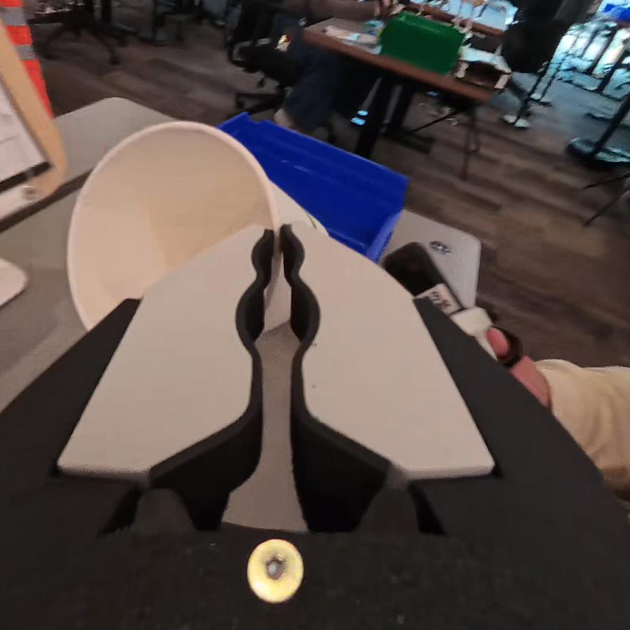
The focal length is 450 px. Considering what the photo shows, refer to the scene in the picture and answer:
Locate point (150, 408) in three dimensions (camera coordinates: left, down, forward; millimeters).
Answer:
(27, 14, 72)

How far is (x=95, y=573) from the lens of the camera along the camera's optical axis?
5.1 centimetres

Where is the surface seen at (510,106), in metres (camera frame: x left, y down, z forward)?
(-1.774, -1.942, 4.014)

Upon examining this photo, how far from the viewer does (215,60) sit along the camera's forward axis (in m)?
3.129

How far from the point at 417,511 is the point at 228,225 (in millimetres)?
124

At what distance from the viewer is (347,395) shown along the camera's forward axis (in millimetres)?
77

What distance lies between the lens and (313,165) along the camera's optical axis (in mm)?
679

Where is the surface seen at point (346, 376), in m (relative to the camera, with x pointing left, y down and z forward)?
(-0.005, 0.010, 0.080)

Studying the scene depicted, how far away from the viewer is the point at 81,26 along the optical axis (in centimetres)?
276.8

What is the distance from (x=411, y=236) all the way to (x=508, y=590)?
0.714 metres

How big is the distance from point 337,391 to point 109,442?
0.119 feet

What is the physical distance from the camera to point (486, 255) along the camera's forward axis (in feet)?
7.123

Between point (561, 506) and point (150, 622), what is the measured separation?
0.052 metres

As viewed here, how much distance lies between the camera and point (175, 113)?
7.803 ft

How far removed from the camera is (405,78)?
1.637 m

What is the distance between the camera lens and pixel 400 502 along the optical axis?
0.207 ft
